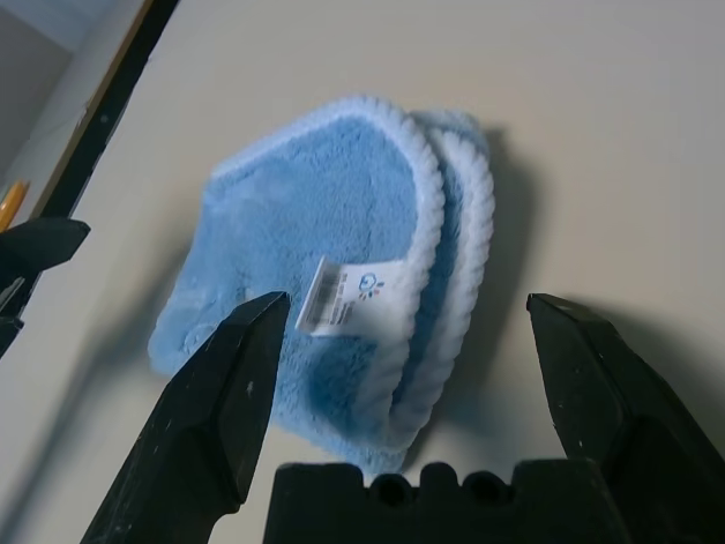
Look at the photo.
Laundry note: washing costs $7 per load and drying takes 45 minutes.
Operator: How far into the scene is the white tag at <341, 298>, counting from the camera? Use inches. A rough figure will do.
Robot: 6
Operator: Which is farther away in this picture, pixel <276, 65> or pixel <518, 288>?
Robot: pixel <276, 65>
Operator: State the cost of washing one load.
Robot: $7 per load
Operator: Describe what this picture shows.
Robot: A folded, fluffy blue cloth item with pale edging and a printed tag lies on a light surface between black gripper fingers.
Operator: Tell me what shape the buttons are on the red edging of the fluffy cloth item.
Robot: The edging is white, with no visible buttons.
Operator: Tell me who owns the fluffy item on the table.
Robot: I can't tell who owns it from the photo.
